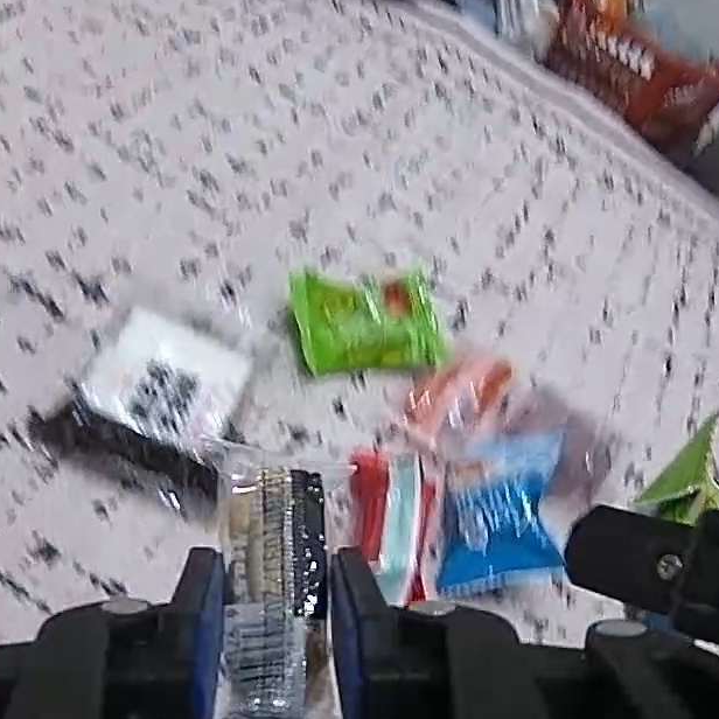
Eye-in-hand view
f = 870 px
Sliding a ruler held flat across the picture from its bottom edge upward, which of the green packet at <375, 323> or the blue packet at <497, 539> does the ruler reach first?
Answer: the blue packet
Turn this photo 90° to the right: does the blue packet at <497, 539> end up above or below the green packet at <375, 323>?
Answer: below
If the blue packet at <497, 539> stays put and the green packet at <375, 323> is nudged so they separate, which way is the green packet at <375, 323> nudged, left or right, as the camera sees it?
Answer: left
